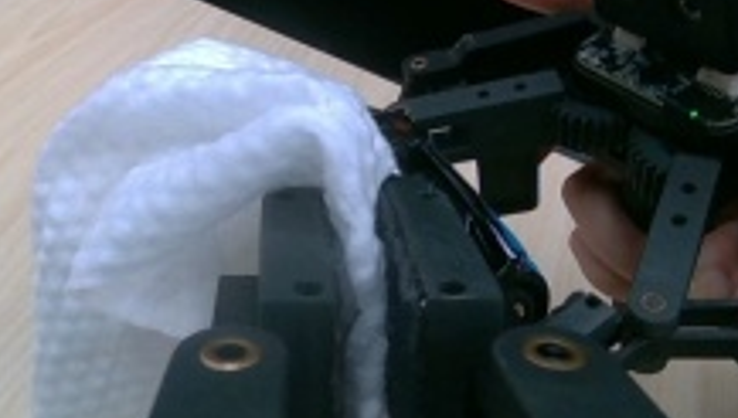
Relative to the camera, the point at <270, 110> sits at a depth of 101 millimeters.
The estimated depth of the point at <406, 96> from the camera is 224 millimeters.
Measured from the camera, the farther of the point at <590, 249> and the crumpled white textured wipe at pixel <185, 192> is the point at <590, 249>.
In camera coordinates, the point at <328, 293> has a depth of 79 millimeters.
In camera coordinates, the point at <664, 205> has a depth of 170 millimeters.
Seen from the camera, the point at <552, 45> lies at a depth of 217 millimeters.
By my estimate, the point at <481, 164> is 224 millimeters from the camera.
From the point at <481, 164> to the crumpled white textured wipe at pixel <185, 192> it is 138 millimeters.
